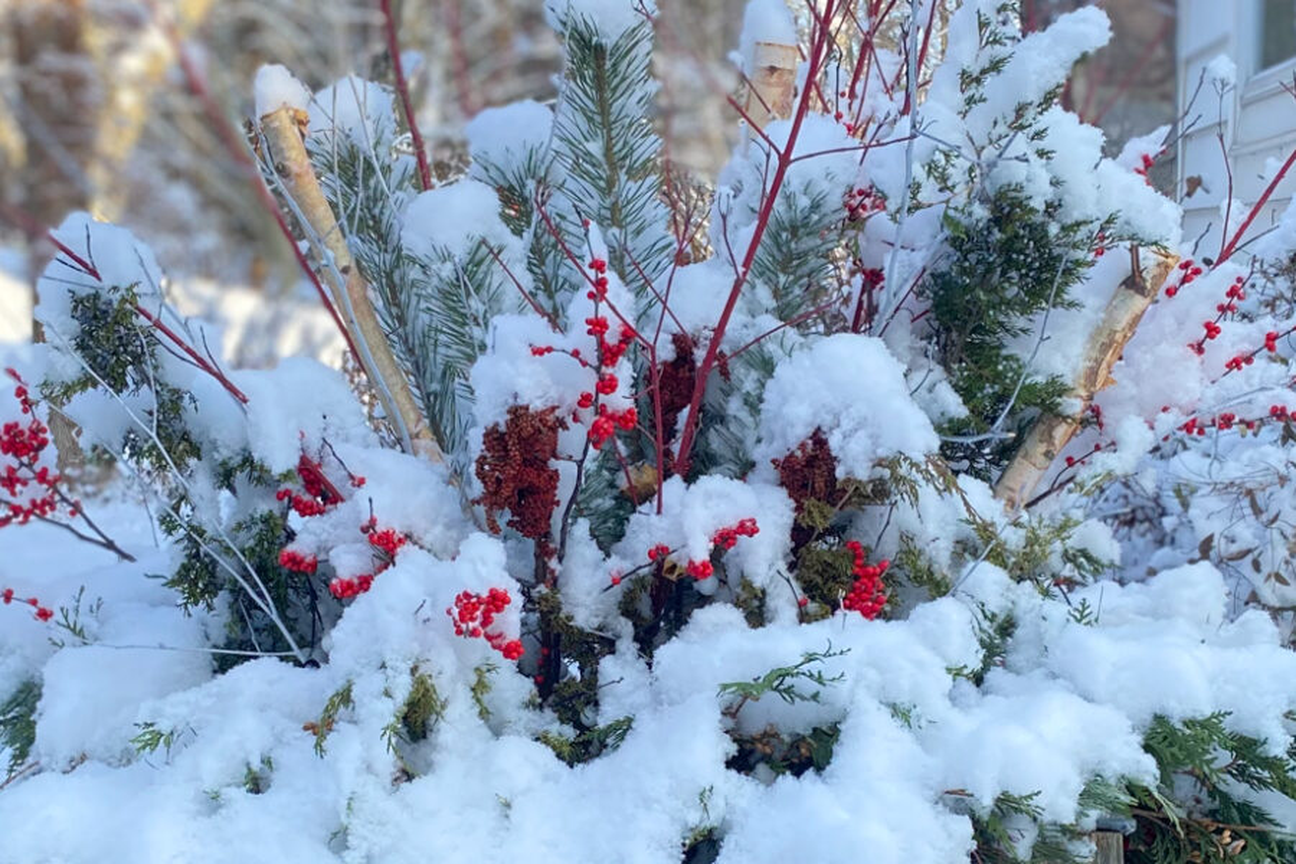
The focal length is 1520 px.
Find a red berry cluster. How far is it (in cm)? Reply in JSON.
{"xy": [601, 367], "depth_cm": 112.6}
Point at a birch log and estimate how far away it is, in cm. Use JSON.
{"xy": [353, 281], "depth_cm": 127.1}
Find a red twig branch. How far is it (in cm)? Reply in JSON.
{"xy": [153, 321], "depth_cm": 121.4}
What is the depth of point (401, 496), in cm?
121.5
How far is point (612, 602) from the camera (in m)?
1.222
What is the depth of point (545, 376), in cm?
114.3
